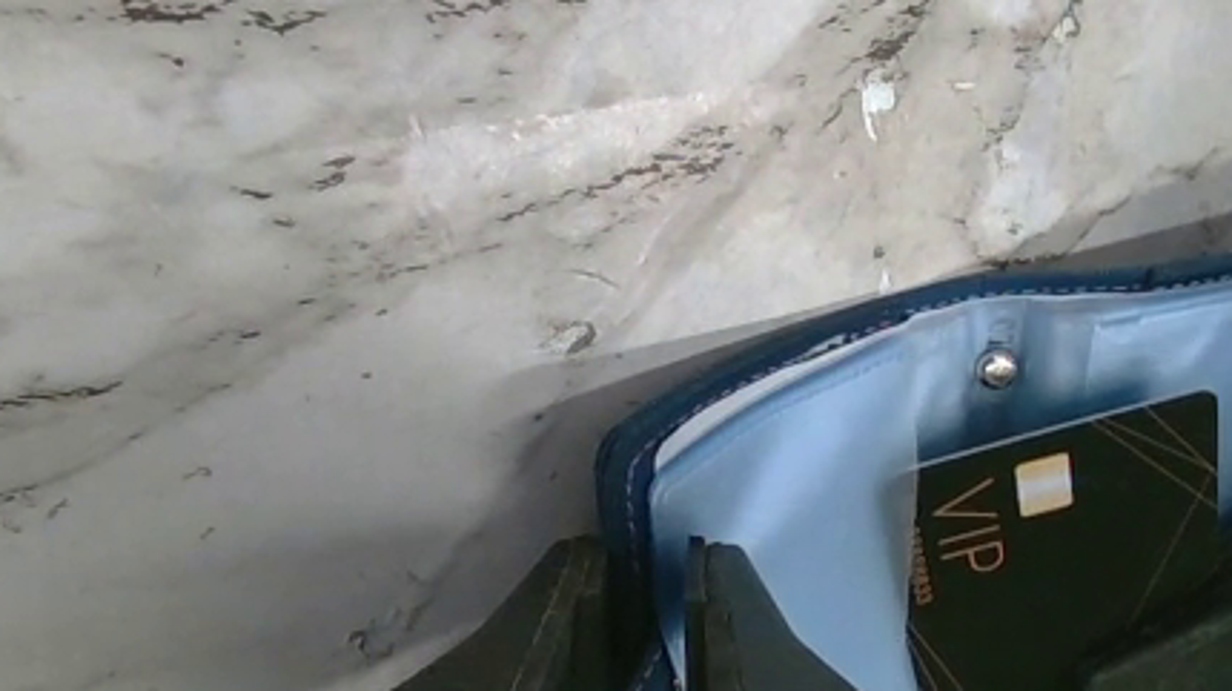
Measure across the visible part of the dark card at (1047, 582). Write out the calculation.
Actual size ≈ 5.4 cm
Edge pixels: (909, 617), (1215, 540)
Apparent size = √((1215 − 909)² + (617 − 540)²) = 316 px
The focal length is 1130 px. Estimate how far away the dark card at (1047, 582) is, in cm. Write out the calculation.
Distance = focal length × actual size / apparent size = 1130 × 5.4 / 316 = 19.3 cm
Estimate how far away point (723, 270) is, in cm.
14.9
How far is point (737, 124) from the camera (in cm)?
14.0
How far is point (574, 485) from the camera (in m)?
0.151
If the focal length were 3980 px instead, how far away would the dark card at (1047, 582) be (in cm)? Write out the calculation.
Distance = focal length × actual size / apparent size = 3980 × 5.4 / 316 = 68.0 cm
